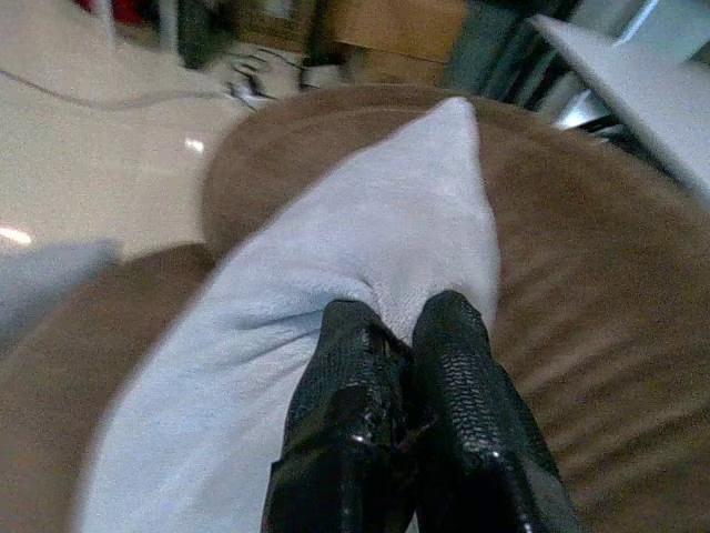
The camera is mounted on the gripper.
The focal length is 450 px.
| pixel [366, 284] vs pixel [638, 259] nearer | pixel [366, 284] |
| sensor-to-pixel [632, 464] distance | 0.35 m |
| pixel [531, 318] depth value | 0.44 m |
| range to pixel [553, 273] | 0.44 m |
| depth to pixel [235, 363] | 0.13 m |
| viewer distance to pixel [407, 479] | 0.06 m |
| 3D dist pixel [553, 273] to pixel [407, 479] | 0.42 m |
